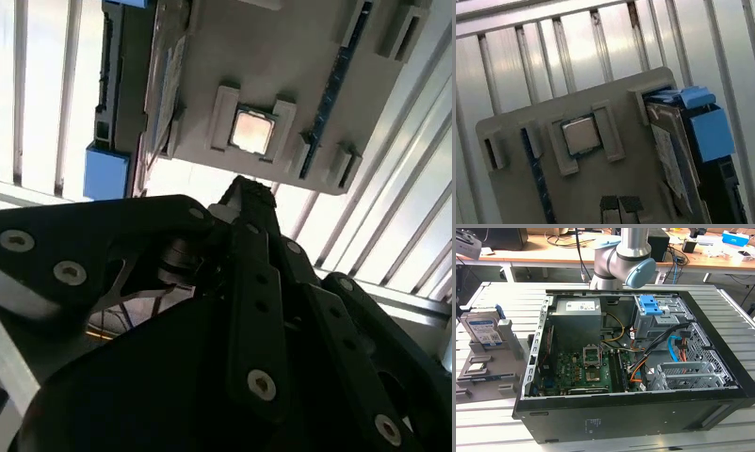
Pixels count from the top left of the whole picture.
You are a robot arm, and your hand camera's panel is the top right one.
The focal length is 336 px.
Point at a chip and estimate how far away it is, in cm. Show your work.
Pixel: (581, 135)
Opposite edges: (576, 120), (586, 152)
Span in pixels = √((586 - 576)² + (152 - 120)²) = 34 px
Actual span ≈ 3.3 cm
Distance = focal length × actual span / span in pixels = 336 × 3.3 / 34 = 32.6 cm
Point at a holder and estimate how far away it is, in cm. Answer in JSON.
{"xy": [511, 139], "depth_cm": 33.5}
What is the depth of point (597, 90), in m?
0.339
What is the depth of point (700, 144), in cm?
18.7
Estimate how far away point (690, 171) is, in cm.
20.0
